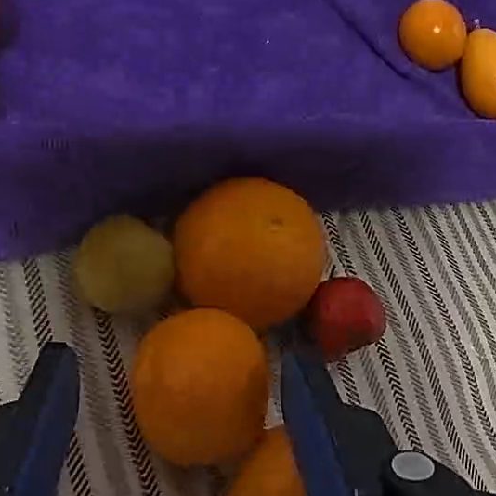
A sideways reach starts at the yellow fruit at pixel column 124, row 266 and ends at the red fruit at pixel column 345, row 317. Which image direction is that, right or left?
right

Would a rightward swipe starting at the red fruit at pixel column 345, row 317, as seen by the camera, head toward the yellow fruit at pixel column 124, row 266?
no

